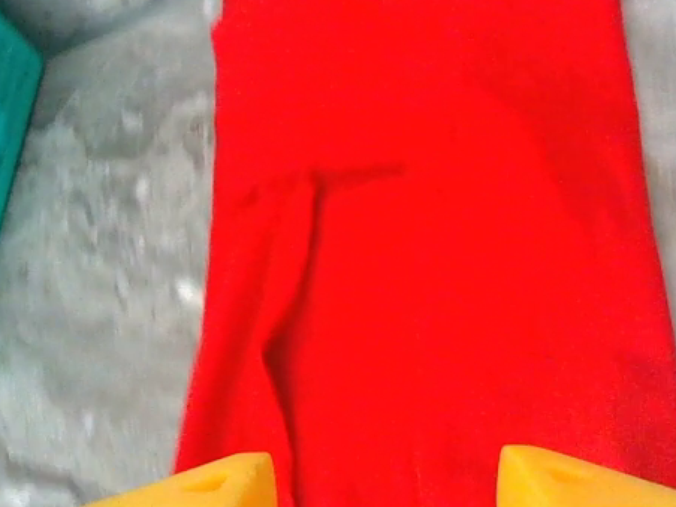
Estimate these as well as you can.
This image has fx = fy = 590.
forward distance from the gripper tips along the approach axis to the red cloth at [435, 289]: 19.0 cm
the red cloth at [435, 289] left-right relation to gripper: right
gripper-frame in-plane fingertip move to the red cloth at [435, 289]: 2.8 cm right, 6.9 cm down
